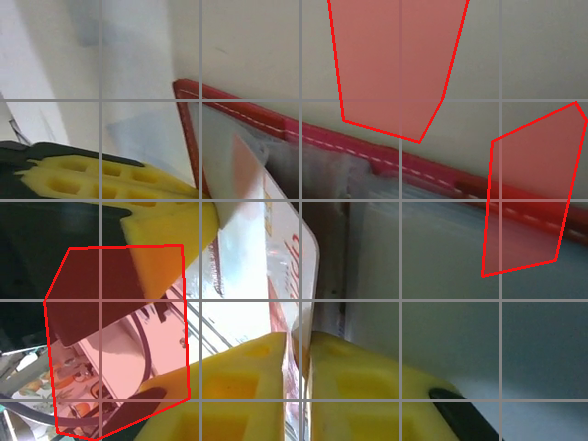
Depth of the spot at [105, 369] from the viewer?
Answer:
roughly 21.7in
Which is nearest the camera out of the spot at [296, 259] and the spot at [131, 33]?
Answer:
the spot at [296, 259]
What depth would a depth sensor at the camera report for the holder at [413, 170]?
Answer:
roughly 2.8in
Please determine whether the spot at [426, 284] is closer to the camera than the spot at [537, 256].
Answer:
no
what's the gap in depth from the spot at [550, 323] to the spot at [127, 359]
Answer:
roughly 19.9in
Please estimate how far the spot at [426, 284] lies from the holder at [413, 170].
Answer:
roughly 1.1in
